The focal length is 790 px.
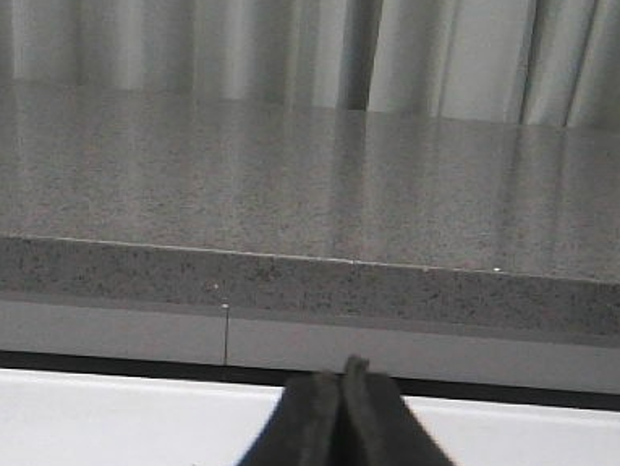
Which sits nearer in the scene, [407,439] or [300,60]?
[407,439]

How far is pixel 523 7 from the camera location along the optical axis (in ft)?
3.440

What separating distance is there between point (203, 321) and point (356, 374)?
42.7 cm

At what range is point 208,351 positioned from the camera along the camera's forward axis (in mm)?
549

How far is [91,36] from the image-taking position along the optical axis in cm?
113.8

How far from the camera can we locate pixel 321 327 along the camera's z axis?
0.536 m

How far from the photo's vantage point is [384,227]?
0.593 m

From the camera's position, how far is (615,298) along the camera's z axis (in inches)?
20.18

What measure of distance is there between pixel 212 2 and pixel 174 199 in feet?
1.827

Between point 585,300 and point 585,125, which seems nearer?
point 585,300

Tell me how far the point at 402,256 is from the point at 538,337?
10.7 centimetres

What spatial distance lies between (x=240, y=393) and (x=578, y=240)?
27.7 cm

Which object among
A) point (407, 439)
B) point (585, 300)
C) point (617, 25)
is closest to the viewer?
point (407, 439)

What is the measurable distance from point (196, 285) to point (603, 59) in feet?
2.574

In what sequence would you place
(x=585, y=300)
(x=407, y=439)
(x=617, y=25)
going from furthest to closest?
(x=617, y=25)
(x=585, y=300)
(x=407, y=439)

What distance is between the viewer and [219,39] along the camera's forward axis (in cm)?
111.1

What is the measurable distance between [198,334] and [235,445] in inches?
3.71

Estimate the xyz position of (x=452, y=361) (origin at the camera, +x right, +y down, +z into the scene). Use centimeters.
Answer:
(9.8, 8.9, 54.4)

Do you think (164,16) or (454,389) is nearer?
(454,389)

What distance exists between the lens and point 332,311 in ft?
1.726

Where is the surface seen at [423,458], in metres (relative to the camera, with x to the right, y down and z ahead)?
(0.013, 0.026, 0.092)

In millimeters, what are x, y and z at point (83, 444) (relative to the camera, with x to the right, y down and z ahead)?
(-132, 123, 469)

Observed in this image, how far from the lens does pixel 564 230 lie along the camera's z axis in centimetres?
61.6
